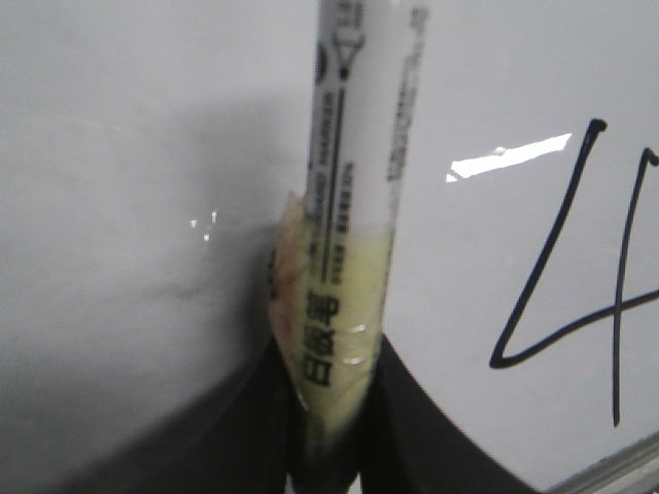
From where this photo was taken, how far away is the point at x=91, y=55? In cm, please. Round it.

About 11 centimeters

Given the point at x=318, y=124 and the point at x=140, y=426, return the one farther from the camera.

The point at x=140, y=426

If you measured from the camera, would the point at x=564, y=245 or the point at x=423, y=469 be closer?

The point at x=423, y=469

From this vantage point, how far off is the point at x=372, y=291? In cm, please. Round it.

About 10 centimeters

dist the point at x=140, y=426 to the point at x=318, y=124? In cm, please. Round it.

About 9 centimeters

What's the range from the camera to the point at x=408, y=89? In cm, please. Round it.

About 8 centimeters

